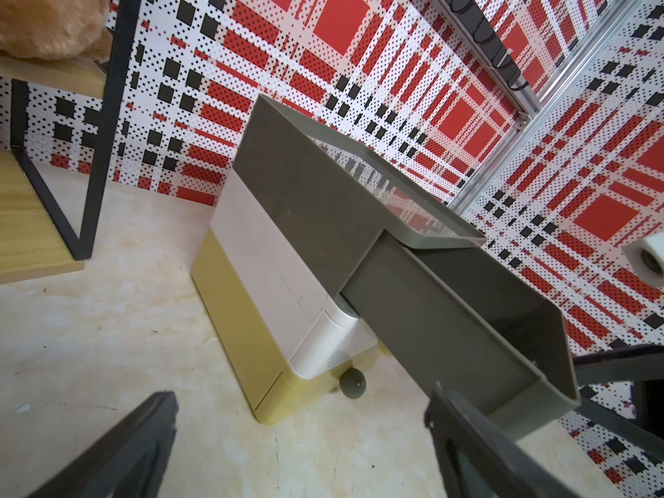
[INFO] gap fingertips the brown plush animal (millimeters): 210
